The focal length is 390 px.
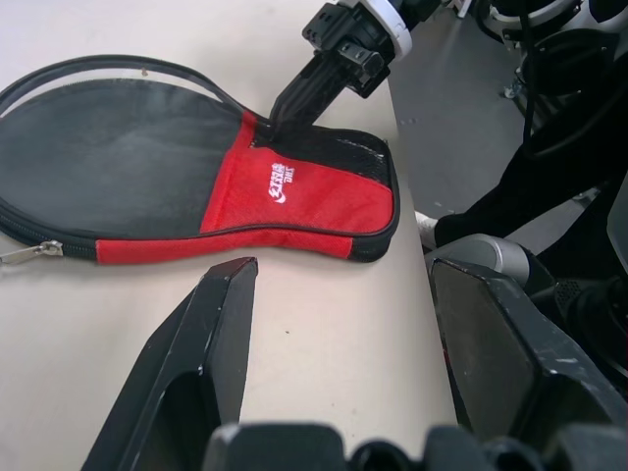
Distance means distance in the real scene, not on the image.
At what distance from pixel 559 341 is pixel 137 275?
0.192 m

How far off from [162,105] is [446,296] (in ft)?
0.823

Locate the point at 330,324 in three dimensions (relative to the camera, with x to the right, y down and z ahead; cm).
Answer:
(0.9, 4.8, 21.5)

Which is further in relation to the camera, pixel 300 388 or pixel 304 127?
pixel 304 127

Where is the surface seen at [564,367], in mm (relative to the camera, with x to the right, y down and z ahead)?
(39, 20, 60)

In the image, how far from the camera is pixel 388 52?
25.0cm

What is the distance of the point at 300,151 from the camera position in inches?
11.14

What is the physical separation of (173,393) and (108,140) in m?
0.231

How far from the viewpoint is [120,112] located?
259 millimetres

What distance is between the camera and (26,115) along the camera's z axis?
23.9 cm

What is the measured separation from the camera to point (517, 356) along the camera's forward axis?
6.4cm

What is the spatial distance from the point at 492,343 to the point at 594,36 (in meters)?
0.302

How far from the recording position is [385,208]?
0.264 metres

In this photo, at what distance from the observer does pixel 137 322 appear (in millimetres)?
187

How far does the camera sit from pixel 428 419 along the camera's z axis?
0.641 feet

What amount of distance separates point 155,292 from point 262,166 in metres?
0.112

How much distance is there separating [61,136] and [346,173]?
0.607 ft

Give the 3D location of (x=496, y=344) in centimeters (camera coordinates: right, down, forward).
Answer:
(3.3, 1.9, 7.0)

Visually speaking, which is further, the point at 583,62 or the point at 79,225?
the point at 583,62

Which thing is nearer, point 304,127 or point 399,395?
point 399,395

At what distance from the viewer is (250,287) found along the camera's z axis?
0.096m
